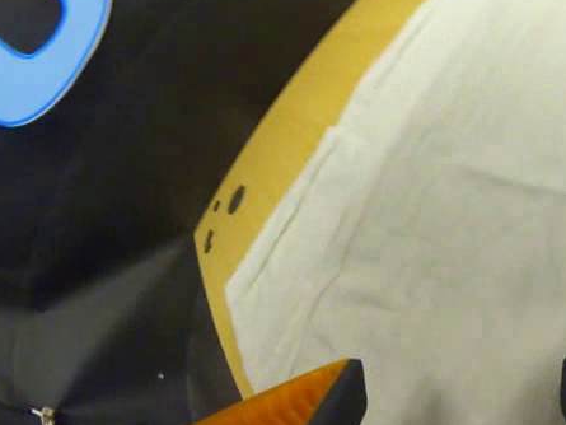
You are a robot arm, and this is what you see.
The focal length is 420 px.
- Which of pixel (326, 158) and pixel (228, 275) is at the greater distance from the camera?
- Pixel (228, 275)
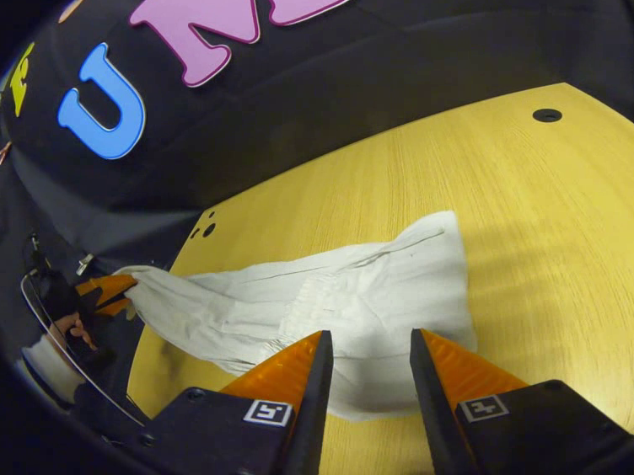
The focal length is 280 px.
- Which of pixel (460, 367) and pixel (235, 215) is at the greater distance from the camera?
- Pixel (235, 215)
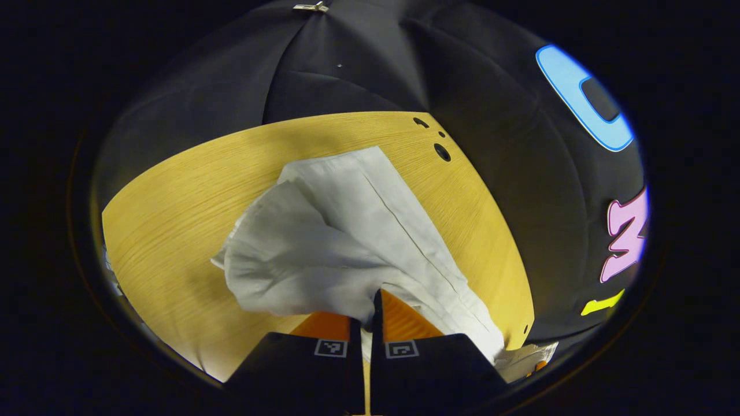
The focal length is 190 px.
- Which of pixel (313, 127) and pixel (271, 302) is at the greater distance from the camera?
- Pixel (313, 127)
